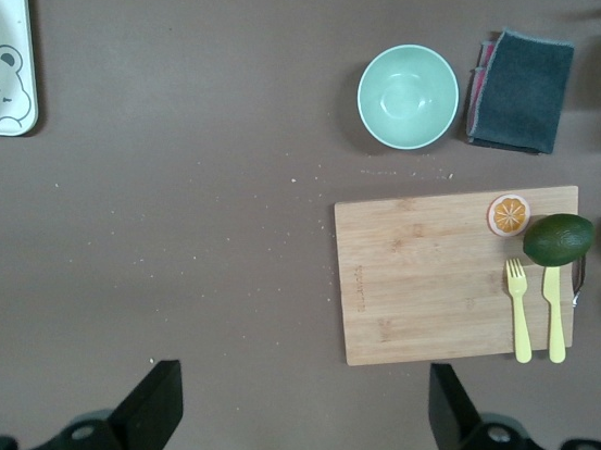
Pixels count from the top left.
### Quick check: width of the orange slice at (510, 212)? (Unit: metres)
I'd say 0.055 metres.

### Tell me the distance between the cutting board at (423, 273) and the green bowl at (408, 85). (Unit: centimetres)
Close to 25.0 centimetres.

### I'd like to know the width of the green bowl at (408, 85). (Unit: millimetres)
Something like 120 millimetres.

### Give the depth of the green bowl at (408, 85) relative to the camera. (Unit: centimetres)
53.1 centimetres.

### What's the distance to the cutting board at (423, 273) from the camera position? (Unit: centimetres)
Its depth is about 57.9 centimetres.

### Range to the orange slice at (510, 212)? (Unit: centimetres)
That's 55.9 centimetres.

